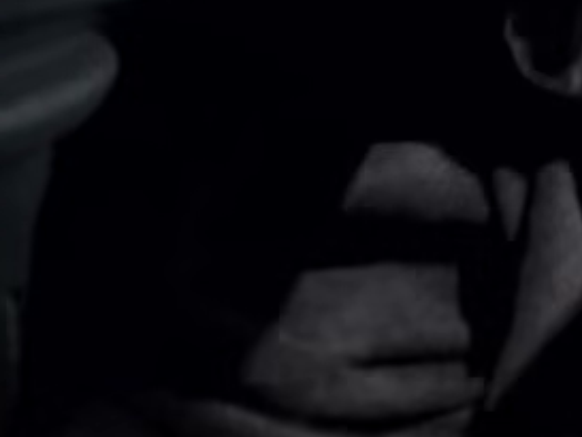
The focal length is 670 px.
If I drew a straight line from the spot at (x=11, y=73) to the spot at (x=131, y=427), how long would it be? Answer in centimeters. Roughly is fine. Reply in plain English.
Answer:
The straight-line distance between the spot at (x=11, y=73) and the spot at (x=131, y=427) is 5 cm.
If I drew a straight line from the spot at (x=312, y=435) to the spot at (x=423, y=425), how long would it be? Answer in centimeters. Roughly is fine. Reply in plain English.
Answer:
The straight-line distance between the spot at (x=312, y=435) and the spot at (x=423, y=425) is 2 cm.
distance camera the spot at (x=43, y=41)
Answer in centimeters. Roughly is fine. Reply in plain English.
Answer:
The spot at (x=43, y=41) is at a depth of 6 cm.
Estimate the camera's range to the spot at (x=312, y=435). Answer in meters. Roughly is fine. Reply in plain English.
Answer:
The camera sees the spot at (x=312, y=435) at a depth of 0.08 m.
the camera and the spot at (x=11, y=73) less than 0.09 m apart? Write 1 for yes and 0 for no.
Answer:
1
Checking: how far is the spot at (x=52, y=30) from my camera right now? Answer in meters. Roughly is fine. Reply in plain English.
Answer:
Relative to the camera, the spot at (x=52, y=30) sits at a depth of 0.06 m.
